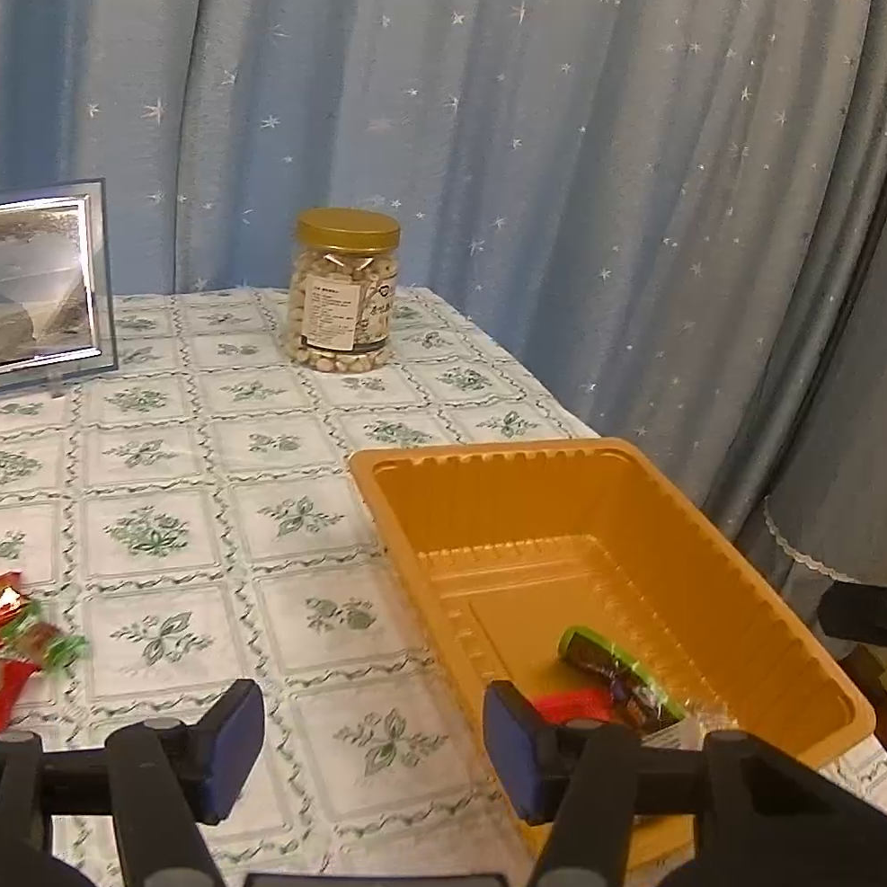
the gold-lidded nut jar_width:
93 mm
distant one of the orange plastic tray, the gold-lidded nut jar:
the gold-lidded nut jar
